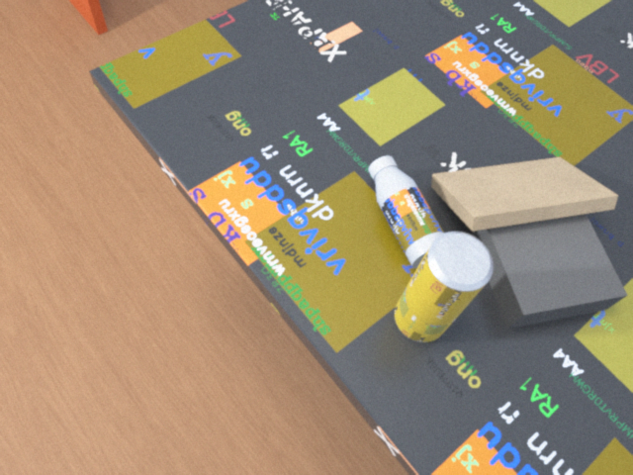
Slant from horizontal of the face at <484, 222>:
60 deg
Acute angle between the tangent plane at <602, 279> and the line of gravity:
90 deg
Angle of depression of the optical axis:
61 deg
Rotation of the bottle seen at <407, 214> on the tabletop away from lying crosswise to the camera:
67 deg
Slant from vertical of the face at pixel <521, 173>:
60 deg
